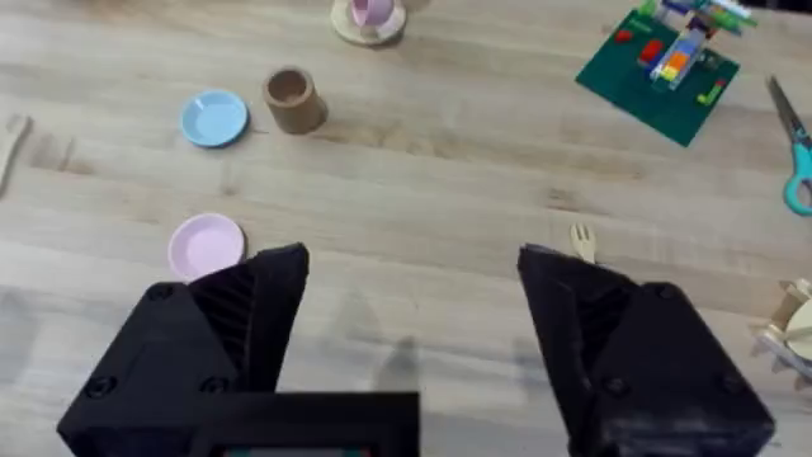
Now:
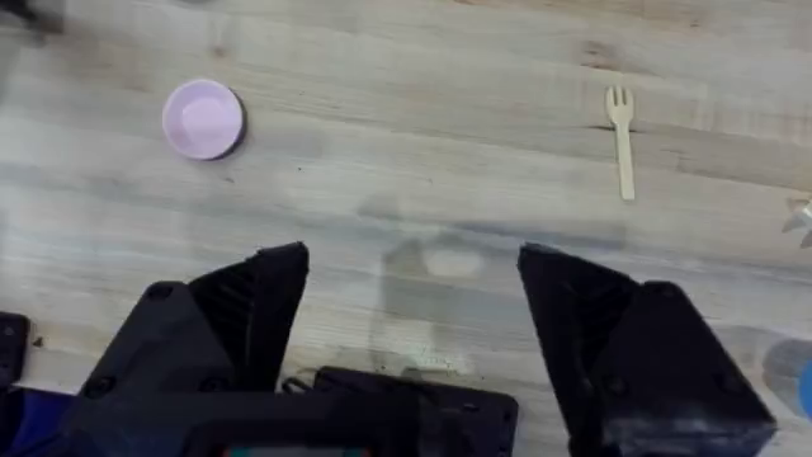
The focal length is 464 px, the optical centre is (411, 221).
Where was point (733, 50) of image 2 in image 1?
[672, 196]
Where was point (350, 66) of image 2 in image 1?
[346, 205]
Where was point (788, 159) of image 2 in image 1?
[739, 288]
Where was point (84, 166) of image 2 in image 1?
[83, 291]
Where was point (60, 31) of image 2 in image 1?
[90, 172]
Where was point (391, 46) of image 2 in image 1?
[382, 189]
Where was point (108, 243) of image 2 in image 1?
[89, 367]
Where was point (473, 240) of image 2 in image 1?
[459, 365]
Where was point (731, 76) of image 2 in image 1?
[675, 218]
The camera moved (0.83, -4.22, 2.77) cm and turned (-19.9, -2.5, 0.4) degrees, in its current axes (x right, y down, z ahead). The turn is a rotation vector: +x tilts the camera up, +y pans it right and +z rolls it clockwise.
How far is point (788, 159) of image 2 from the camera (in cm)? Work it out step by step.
Same point in image 1: (739, 288)
Lens distortion: small
Corrected for the turn = (739, 288) rotated by (19.9, 2.5, -0.4) degrees = (774, 122)
Shift in y = 122 - 159 = -37 px
Pixels from centre = 122 - 221 = -99 px
Depth = (focal length × move down - pixels from centre × move ahead) / shift = (464 × (-4.22) - (-99) × 2.77) / (-37) = (-1958.08 - (-274.23)) / (-37) = -1683.85 / (-37) = 45.5 cm
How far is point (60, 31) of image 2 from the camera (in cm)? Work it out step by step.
Same point in image 1: (90, 172)
Lens distortion: small
Corrected for the turn = (90, 172) rotated by (19.9, 2.5, -0.4) degrees = (87, 2)
Shift in y = 2 - 31 = -29 px
Pixels from centre = 2 - 221 = -219 px
Depth = (focal length × move down - pixels from centre × move ahead) / shift = (464 × (-4.22) - (-219) × 2.77) / (-29) = (-1958.08 - (-606.63)) / (-29) = -1351.45 / (-29) = 46.6 cm
